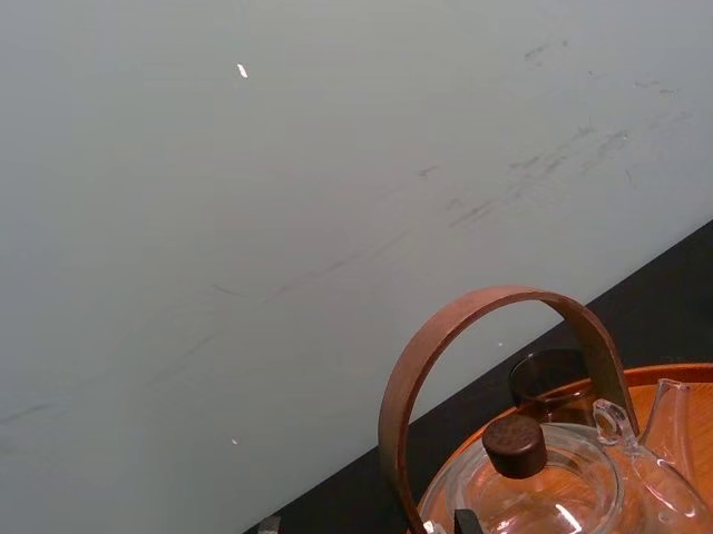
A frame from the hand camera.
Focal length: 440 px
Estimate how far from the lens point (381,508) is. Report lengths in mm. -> 345 mm
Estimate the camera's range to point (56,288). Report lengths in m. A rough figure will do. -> 0.33 m
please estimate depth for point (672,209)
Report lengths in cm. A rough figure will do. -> 50 cm
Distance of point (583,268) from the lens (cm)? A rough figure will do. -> 47 cm
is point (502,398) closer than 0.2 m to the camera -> No
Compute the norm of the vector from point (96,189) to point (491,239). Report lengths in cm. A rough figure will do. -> 34 cm
